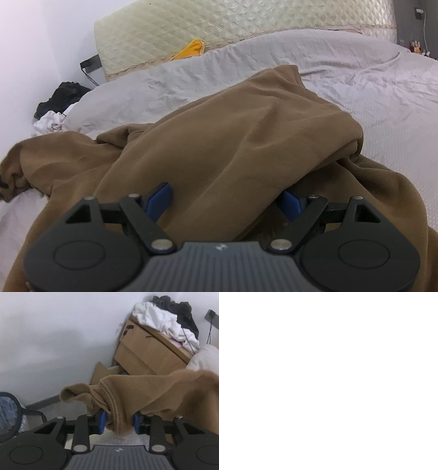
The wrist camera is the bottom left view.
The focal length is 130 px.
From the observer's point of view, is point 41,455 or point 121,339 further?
point 121,339

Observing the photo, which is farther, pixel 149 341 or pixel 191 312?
pixel 191 312

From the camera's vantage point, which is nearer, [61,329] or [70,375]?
[61,329]

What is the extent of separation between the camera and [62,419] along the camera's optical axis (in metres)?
0.09

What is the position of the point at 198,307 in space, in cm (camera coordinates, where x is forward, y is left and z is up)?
(73.7, -67.3, 56.7)

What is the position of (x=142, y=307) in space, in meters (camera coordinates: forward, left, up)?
(0.626, -0.172, 0.397)

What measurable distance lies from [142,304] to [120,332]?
0.744 feet

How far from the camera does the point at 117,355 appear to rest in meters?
0.88

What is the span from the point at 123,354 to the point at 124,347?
0.05 m

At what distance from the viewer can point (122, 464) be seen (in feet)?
0.17

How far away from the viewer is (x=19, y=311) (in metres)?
0.34

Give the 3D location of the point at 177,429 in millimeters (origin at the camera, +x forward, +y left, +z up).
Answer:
(76, -44, -33)

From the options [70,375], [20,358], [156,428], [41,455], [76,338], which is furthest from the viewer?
[70,375]

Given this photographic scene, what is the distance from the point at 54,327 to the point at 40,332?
64 millimetres

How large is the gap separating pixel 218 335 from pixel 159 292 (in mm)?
522

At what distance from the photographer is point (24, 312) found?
362 mm

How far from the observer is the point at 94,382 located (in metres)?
0.95

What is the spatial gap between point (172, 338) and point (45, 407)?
0.90 m

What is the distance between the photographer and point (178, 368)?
0.58 m

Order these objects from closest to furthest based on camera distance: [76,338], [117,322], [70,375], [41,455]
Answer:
[41,455], [76,338], [117,322], [70,375]

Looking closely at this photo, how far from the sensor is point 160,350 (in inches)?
24.29

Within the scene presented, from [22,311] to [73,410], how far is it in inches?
27.87

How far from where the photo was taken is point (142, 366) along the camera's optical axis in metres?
0.74
